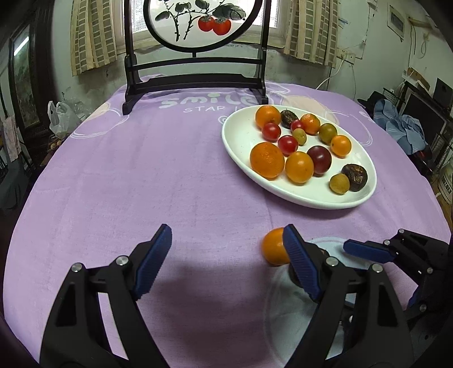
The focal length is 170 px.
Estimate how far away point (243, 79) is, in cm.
38.7
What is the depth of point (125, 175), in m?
0.205
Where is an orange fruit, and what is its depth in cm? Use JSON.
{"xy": [266, 156], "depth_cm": 18.8}
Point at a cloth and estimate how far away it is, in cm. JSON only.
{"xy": [216, 307], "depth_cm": 11.6}
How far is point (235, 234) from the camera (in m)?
0.164
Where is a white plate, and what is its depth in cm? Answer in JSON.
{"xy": [241, 134], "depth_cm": 26.8}
